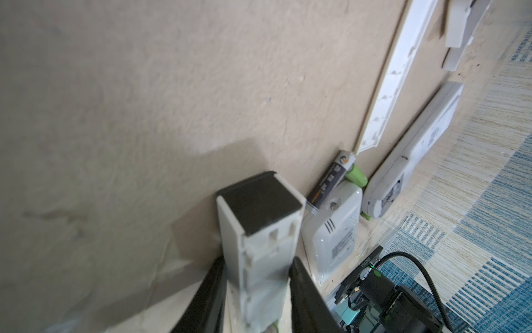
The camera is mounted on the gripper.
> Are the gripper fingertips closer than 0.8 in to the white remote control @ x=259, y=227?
no
